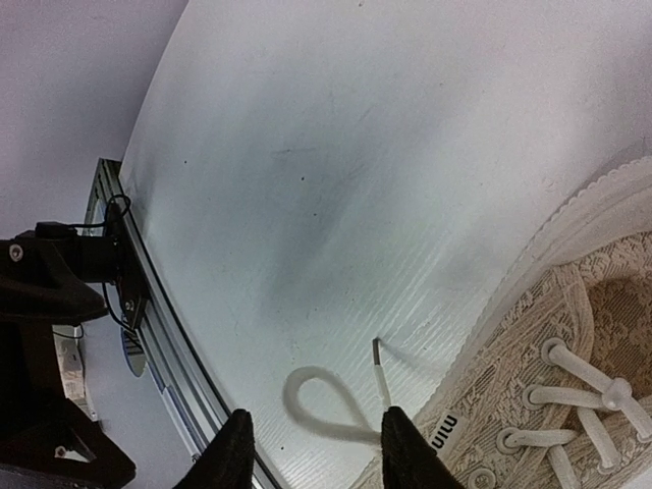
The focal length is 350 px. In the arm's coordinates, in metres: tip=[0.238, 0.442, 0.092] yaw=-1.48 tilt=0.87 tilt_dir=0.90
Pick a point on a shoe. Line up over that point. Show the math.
Shoe: pixel (542, 402)
Spot straight below the gripper: (442, 358)
Error right in the picture ≈ 0.056 m
Error up in the picture ≈ 0.002 m
Picture right, in the arm's axes = (cos(yaw), sin(yaw)) = (cos(-1.48), sin(-1.48)) = (0.091, -0.996)
Picture up, in the arm's axes = (-sin(yaw), cos(yaw)) = (0.996, 0.091)
Move = error right × picture right + error up × picture up = 0.056 × (0.091, -0.996) + 0.002 × (0.996, 0.091) = (0.007, -0.056) m
Goal = tip + move = (0.238, 0.442) + (0.007, -0.056) = (0.245, 0.386) m
Distance to move = √(0.007² + (-0.056)²) = 0.056 m
Lined up already (within 0.02 m)? 0.056 ≥ 0.02, so no
